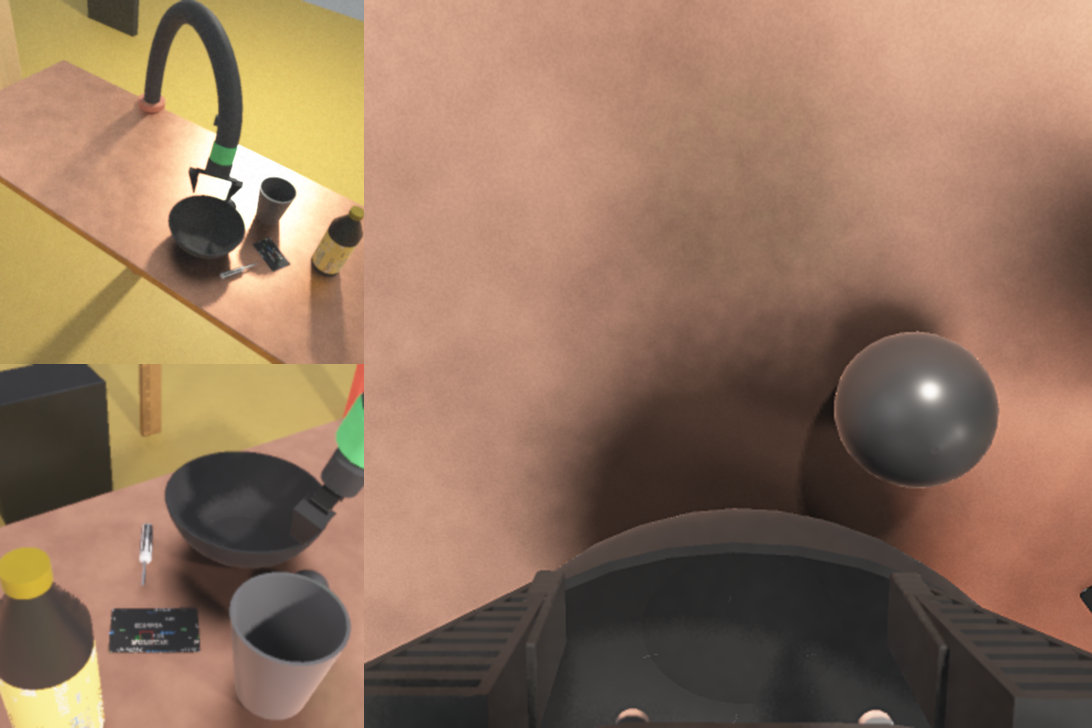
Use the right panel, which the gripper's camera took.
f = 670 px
Q: depth from camera for the bowl @ (733, 623)
Use cm. A rough figure will do. Number only.
A: 25
Q: Order the point at (669, 47) and the point at (685, 361) by distance to the camera: which is closest?
A: point at (669, 47)
Q: camera to the ball @ (916, 409) distance pls
Use cm. A rough figure will do. Number only.
A: 17
Q: Let me know the depth of the point at (682, 546). Use cm. A rough figure will do. Number only.
A: 16
Q: What distance is the point at (639, 568) from the camera at in cm? A rough figure will do. Number only.
A: 23
Q: Checking: how far is the point at (418, 627) from my camera right now in cm? A rough figure will do. Number only.
A: 25
Q: Need depth of the point at (534, 555) from the camera. Use cm. A rough figure will do. Number only.
A: 24
Q: Find the distance between the point at (545, 269) and the camera. Use cm. A rough figure will do. Number only.
A: 20
